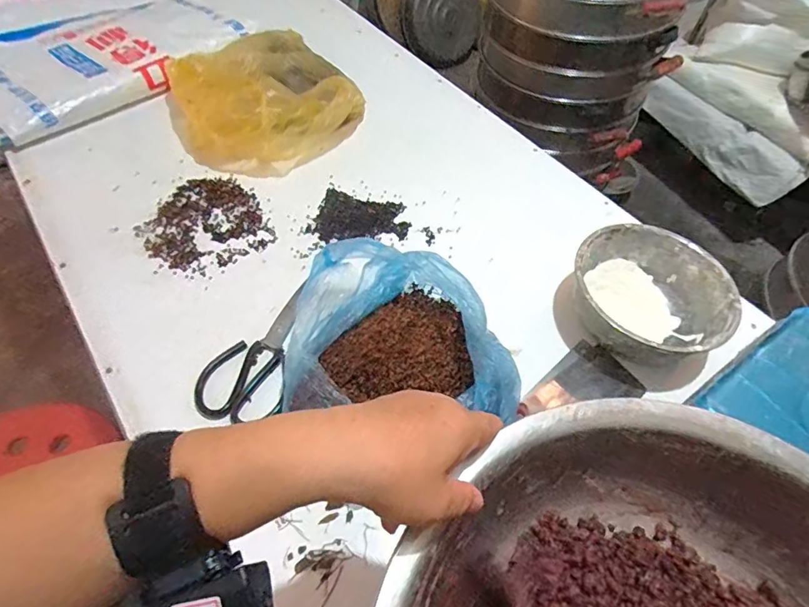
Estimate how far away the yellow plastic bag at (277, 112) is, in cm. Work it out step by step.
Edges: (167, 102), (365, 102)
True size ≈ 35.3 cm
Size in the image = 365 - 167 = 198 px
Focal length ≈ 490 px
Distance = focal length * true size / size in the image = 490 * 35.3 / 198 = 87.4 cm
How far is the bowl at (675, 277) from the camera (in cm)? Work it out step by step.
Edges: (576, 293), (740, 294)
True size ≈ 21.9 cm
Size in the image = sqrt((740 - 576)^2 + (294 - 293)^2) = 164 px
Distance = focal length * true size / size in the image = 490 * 21.9 / 164 = 65.4 cm
